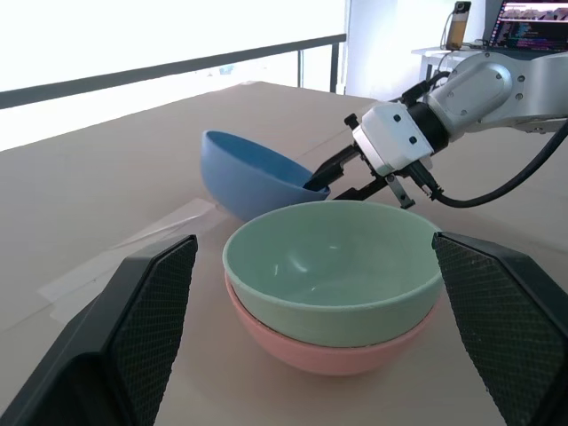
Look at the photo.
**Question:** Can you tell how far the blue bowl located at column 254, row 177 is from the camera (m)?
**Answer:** Approx. 0.296 m.

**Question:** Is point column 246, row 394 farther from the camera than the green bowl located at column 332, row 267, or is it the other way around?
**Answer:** The green bowl located at column 332, row 267.

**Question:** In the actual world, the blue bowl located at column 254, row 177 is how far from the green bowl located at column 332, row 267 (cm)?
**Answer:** Approx. 10.0 cm.

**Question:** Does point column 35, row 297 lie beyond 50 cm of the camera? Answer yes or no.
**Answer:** No.

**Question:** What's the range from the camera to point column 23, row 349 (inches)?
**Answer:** Approx. 10.0 in.

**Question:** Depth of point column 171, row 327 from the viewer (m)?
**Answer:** Approx. 0.081 m.

